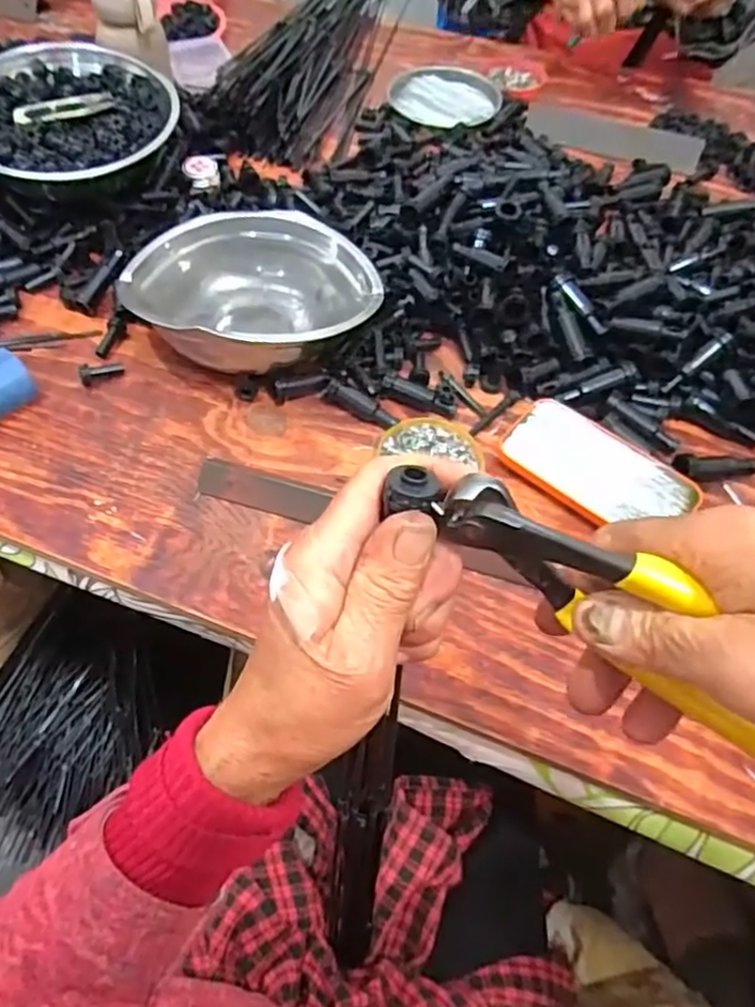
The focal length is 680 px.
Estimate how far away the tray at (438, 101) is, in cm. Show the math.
Endpoints: (387, 97), (503, 97)
Actual span ≈ 14.3 cm
Span in the image = 503 - 387 = 116 px
Distance from the camera = focal length * actual span / span in the image = 680 * 14.3 / 116 = 83.8 cm
